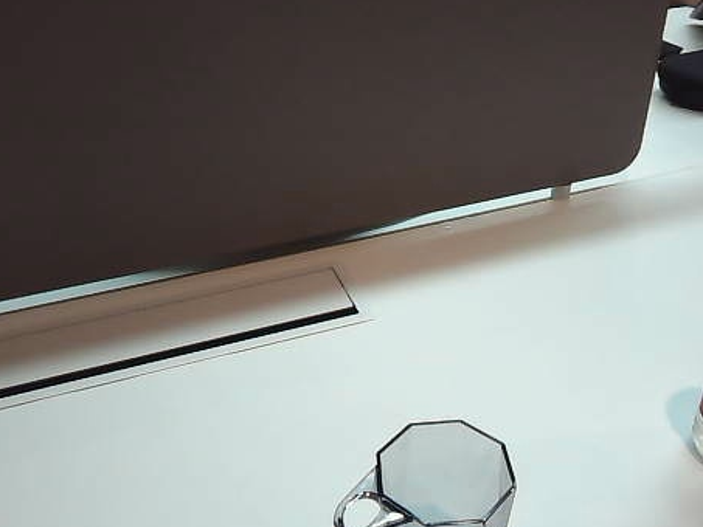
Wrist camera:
### What distance is the smoky-grey mug at (443, 526) from the camera at? Reply in plain English.
0.362 meters from the camera.

### Compute the depth of the surface at (163, 427) in camera coordinates. Reply in plain English.
I'd say 0.583 meters.

### How far off is the surface at (211, 431) from whoever took this picture? Reply in plain English.
The surface at (211, 431) sits about 0.574 meters away.

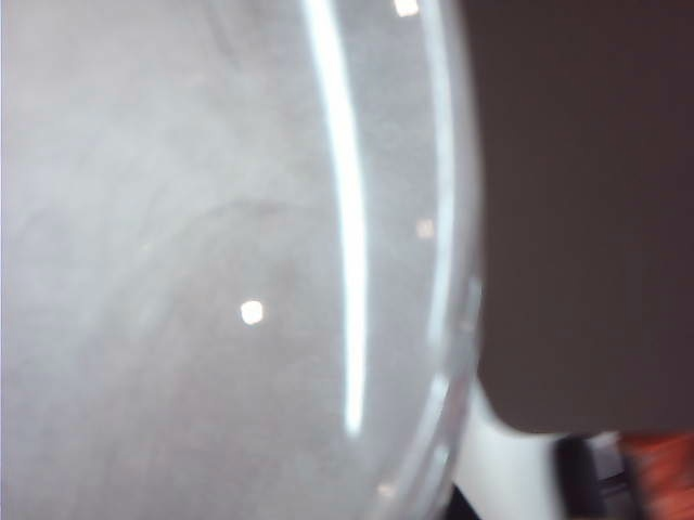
### What distance is the surface at (532, 142) from the camera at? Reply in plain English.
0.371 meters from the camera.

### Compute the depth of the surface at (599, 98) in camera coordinates. Reply in plain English.
I'd say 0.341 meters.

### How far off is the surface at (543, 174) from whoever took this picture? Reply in plain English.
The surface at (543, 174) sits about 0.378 meters away.

